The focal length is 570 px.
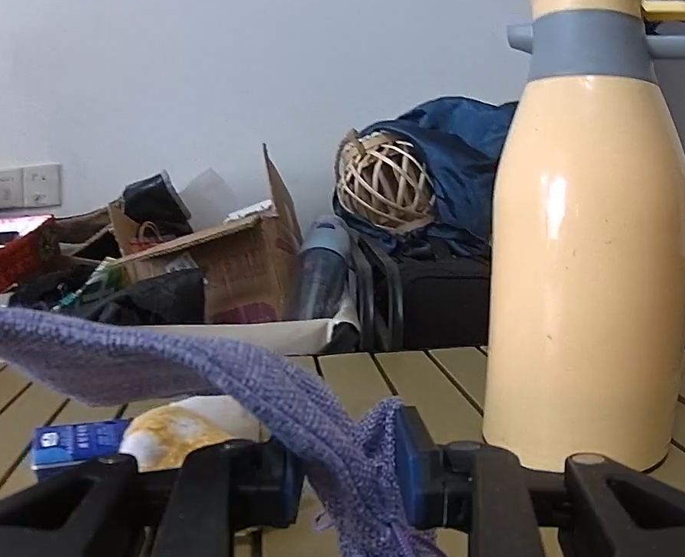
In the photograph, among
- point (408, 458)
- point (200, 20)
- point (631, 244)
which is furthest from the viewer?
point (200, 20)

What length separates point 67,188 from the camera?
1.10 meters

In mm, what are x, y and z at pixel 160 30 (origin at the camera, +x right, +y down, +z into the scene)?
(-382, -519, 1066)

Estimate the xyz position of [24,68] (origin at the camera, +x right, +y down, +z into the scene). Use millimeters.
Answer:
(-689, -455, 1032)

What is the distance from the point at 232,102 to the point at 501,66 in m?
0.60

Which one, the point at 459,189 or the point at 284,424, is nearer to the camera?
the point at 284,424

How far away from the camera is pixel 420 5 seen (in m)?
1.14

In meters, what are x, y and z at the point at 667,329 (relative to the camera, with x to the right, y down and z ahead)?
(0.201, 0.031, 0.311)

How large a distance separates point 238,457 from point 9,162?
123.6 centimetres

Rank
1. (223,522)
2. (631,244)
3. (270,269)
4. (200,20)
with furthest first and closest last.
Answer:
1. (200,20)
2. (270,269)
3. (631,244)
4. (223,522)

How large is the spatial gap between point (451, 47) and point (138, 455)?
43.91 inches

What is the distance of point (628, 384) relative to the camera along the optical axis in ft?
1.02

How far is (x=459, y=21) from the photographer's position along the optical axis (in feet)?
3.79

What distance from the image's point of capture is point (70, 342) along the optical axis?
0.10 m

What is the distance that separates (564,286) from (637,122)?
110 millimetres

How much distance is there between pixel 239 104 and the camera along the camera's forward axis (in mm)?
1119

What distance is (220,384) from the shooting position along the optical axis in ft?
0.33

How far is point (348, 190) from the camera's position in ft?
3.46

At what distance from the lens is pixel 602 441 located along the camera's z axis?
0.32 metres

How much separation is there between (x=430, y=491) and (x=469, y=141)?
1.00 metres

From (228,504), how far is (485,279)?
80.6 centimetres

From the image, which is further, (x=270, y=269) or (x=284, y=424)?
(x=270, y=269)

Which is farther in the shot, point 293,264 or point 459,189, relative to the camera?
point 459,189
